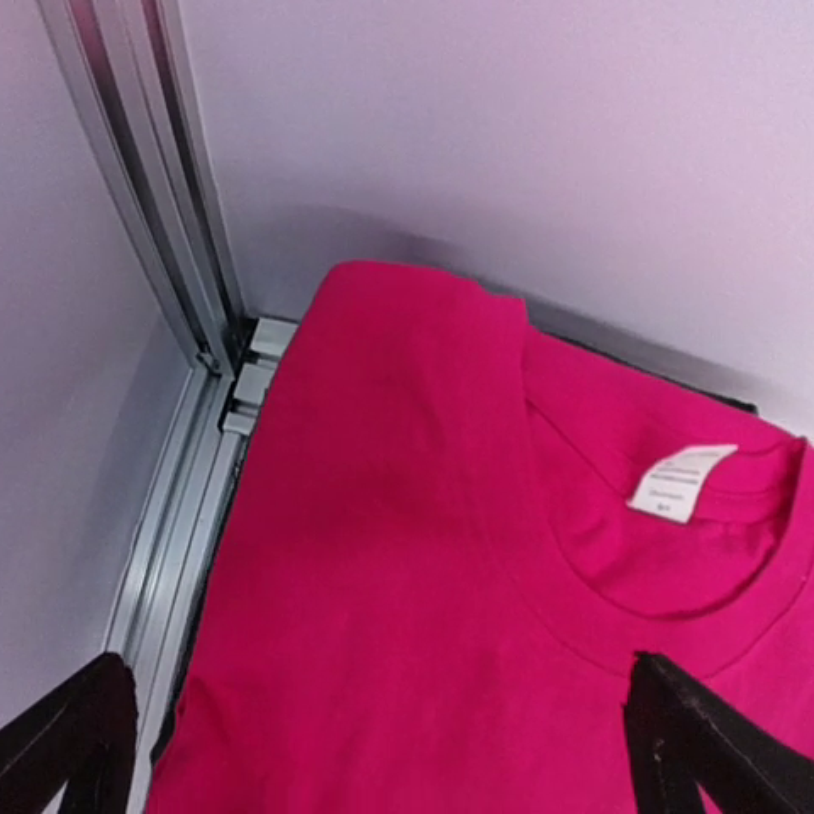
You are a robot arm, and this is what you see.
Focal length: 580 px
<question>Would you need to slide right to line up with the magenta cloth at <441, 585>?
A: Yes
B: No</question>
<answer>A</answer>
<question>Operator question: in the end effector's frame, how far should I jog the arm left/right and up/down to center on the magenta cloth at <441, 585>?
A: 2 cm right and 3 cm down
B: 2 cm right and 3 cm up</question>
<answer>A</answer>
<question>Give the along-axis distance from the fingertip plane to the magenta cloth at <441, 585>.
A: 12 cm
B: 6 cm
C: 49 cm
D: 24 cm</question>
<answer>B</answer>
